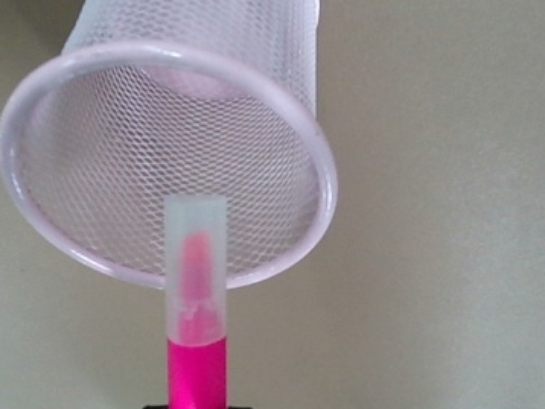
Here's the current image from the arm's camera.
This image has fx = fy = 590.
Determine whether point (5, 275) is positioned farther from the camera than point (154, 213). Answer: yes
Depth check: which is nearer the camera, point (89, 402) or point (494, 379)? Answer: point (494, 379)
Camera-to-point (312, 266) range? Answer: 33.5 cm
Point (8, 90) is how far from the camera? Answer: 25.2 cm
